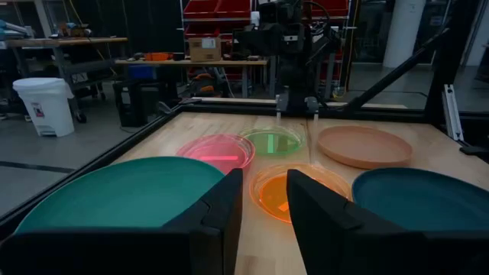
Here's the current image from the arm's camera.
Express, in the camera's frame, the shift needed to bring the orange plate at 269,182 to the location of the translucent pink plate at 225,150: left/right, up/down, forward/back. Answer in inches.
3.3 left, 2.0 up, 4.5 forward

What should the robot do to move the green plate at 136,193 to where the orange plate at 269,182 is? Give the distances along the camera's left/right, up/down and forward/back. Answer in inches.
8.2 right, 0.4 up, 1.5 forward

